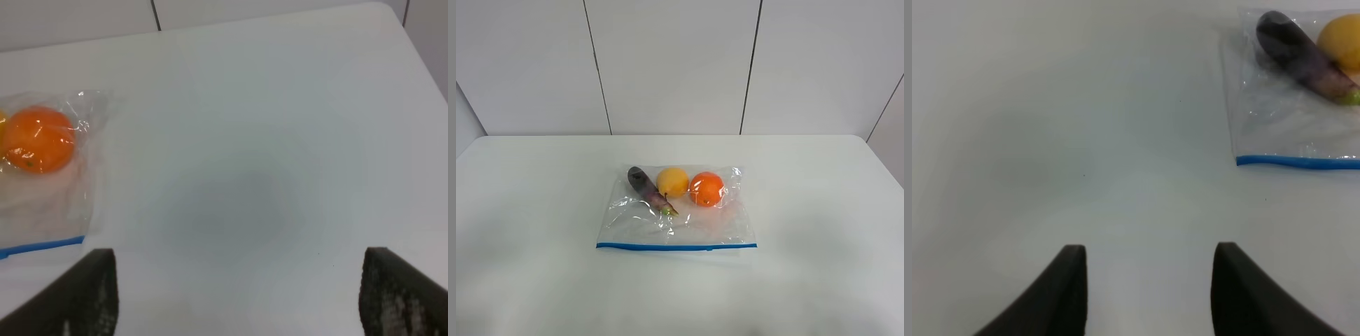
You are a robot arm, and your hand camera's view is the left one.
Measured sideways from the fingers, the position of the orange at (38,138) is 20.3 centimetres left.
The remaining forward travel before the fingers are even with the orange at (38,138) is 34.1 centimetres.
